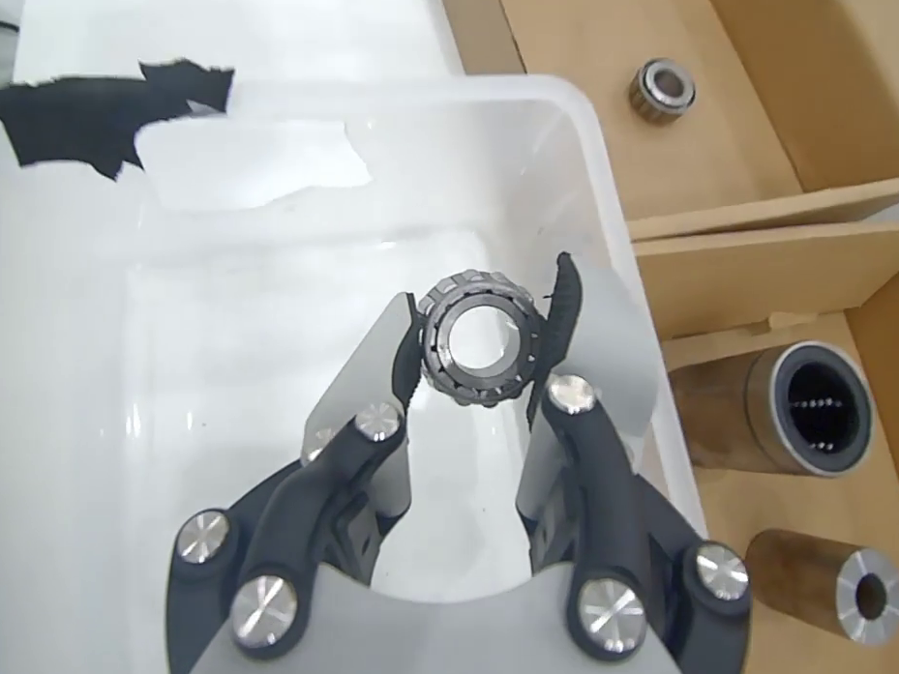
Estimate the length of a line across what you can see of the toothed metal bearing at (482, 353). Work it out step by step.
Actual size ≈ 3.5 cm
Edge pixels: (476, 271), (486, 405)
Size in pixels = √((486 - 476)² + (405 - 271)²) = 134 px
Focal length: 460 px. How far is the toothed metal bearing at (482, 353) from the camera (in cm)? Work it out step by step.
Depth = focal length × actual size / size in pixels = 460 × 3.5 / 134 = 12.0 cm
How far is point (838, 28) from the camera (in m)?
0.250
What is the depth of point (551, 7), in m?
0.286
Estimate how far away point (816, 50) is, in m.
0.262
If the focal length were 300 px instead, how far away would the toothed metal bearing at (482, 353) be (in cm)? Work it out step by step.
Depth = focal length × actual size / size in pixels = 300 × 3.5 / 134 = 7.8 cm
